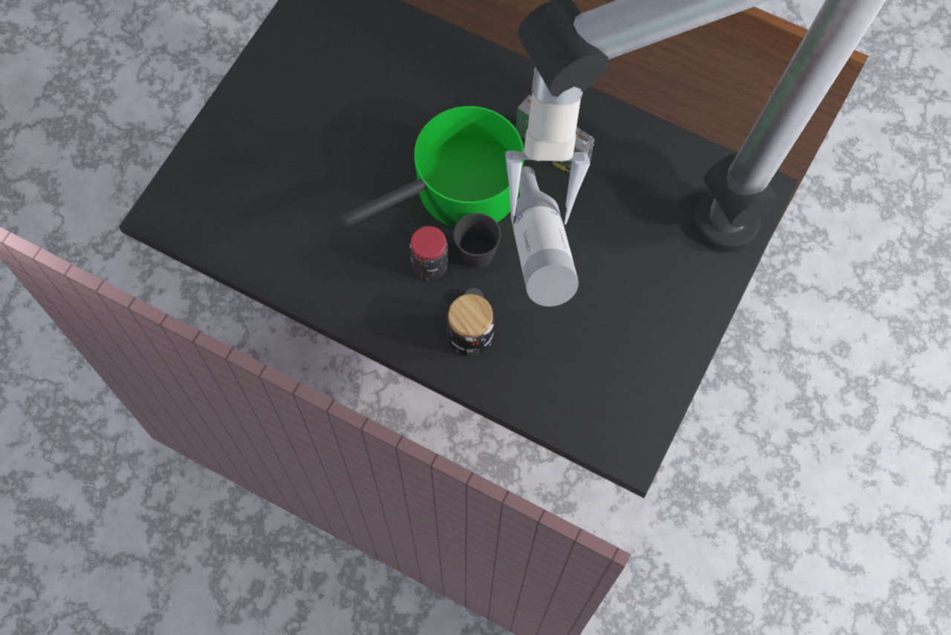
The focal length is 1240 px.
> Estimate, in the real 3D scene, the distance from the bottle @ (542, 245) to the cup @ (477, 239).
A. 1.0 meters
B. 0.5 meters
B. 0.5 meters
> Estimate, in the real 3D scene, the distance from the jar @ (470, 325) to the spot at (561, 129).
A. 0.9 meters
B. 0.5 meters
B. 0.5 meters
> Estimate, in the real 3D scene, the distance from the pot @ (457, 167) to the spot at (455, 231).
0.2 meters
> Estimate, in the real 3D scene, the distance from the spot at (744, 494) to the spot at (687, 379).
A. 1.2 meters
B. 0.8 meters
B. 0.8 meters
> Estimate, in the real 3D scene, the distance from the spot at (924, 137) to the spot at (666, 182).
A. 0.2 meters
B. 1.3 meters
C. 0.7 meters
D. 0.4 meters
B. 1.3 meters
